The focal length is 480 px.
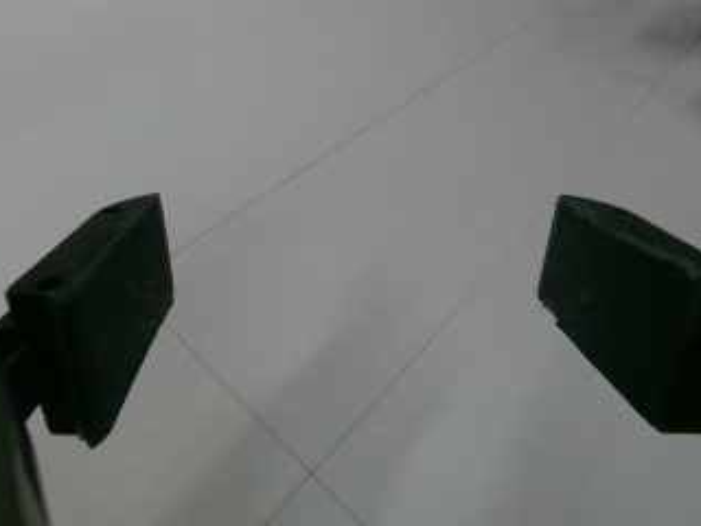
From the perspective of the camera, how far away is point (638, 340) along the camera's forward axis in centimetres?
8.0

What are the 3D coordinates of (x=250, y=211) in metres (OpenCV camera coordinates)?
(-0.041, -0.021, 0.192)

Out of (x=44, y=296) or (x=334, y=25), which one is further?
(x=334, y=25)

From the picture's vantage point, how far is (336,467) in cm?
13.6

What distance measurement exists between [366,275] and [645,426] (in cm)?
10.5

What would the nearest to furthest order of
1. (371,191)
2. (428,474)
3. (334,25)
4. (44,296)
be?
(44,296) < (428,474) < (371,191) < (334,25)

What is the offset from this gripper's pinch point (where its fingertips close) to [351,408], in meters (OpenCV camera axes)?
(-0.004, 0.039, 0.035)

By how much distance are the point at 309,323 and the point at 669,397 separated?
10.9 cm

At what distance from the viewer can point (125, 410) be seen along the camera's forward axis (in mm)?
136

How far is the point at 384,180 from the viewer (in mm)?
215

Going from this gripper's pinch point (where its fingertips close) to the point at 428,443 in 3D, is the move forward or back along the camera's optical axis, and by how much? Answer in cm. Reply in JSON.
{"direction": "forward", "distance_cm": 3.2}

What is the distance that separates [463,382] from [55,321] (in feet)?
0.416

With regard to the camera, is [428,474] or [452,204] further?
[452,204]

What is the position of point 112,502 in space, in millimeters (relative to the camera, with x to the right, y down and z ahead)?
(-63, 63, 121)

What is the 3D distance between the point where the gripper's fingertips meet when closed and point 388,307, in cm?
6.1

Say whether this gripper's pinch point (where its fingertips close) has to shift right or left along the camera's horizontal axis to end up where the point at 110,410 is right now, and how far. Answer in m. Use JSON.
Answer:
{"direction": "left", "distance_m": 0.043}

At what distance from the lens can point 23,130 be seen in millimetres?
206

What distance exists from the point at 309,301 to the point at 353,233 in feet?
0.125

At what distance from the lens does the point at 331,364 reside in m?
0.156

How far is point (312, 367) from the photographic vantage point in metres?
0.154

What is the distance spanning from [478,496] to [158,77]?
238mm

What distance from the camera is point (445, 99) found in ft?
0.862

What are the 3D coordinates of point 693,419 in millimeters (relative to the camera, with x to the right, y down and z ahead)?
(53, 24, 76)

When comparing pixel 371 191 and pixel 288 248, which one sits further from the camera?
pixel 371 191

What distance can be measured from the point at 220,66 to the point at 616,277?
235 mm

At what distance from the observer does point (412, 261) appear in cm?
18.8

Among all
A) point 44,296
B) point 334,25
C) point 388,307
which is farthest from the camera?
point 334,25
